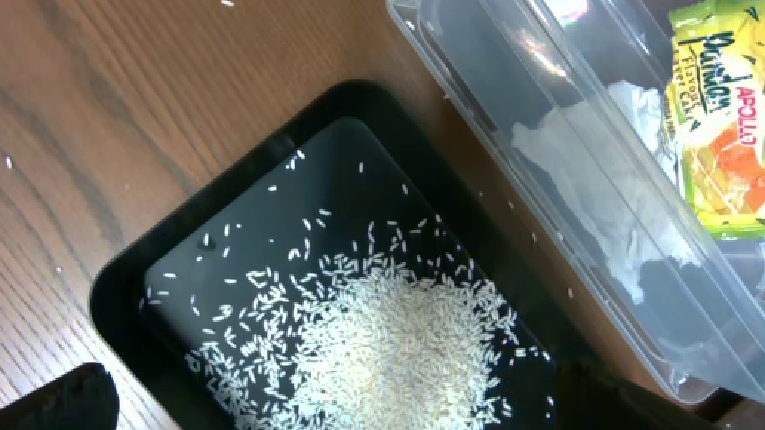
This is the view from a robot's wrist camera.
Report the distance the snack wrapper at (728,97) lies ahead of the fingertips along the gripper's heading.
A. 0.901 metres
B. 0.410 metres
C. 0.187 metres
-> C
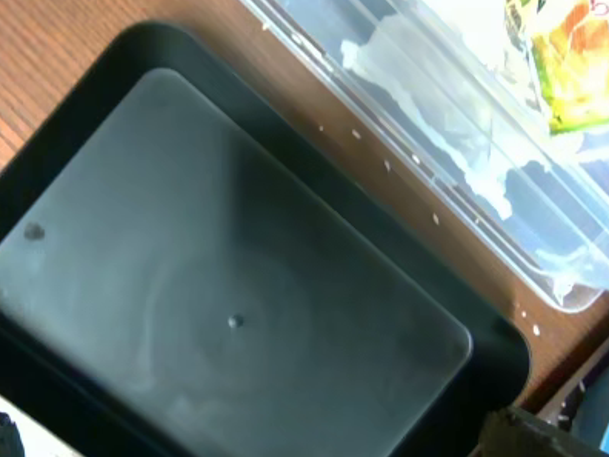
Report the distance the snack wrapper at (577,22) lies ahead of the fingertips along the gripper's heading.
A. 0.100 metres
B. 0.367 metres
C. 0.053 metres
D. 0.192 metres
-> D
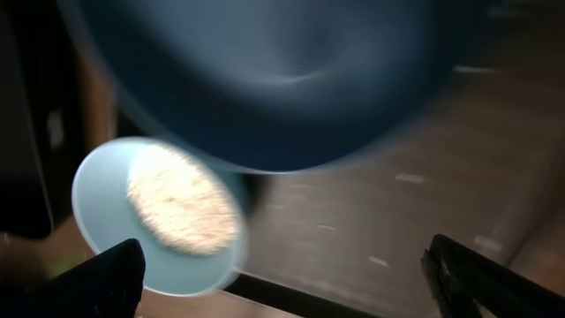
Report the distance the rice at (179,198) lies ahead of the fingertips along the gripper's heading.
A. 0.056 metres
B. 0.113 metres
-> B
